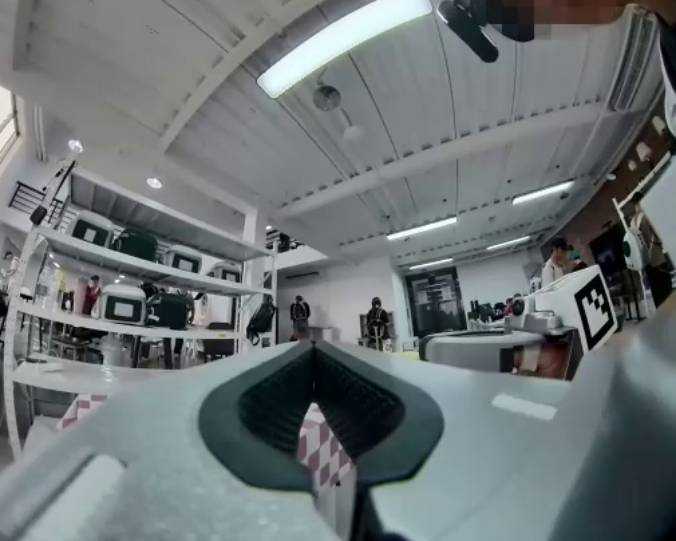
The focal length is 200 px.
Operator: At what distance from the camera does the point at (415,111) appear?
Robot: 1.63 metres
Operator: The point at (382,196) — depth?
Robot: 3.00 metres
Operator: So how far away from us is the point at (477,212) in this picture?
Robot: 3.55 metres
